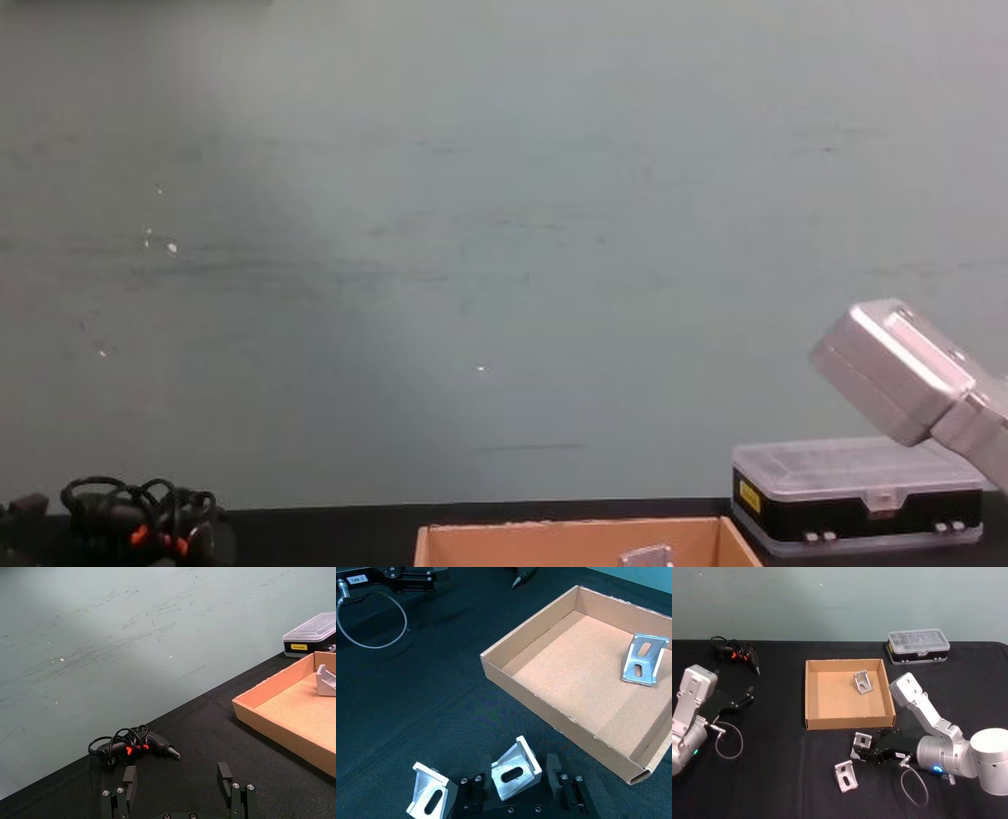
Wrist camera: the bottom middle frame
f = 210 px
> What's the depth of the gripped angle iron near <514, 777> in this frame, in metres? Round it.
Estimated at 0.20 metres.
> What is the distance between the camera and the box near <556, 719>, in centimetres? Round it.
Looks like 21 centimetres.
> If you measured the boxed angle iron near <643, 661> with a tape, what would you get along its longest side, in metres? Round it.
About 0.06 metres.
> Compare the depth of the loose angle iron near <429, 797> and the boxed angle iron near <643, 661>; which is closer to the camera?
It looks like the loose angle iron is nearer.
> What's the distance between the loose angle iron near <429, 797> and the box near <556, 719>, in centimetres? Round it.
14 centimetres or so.
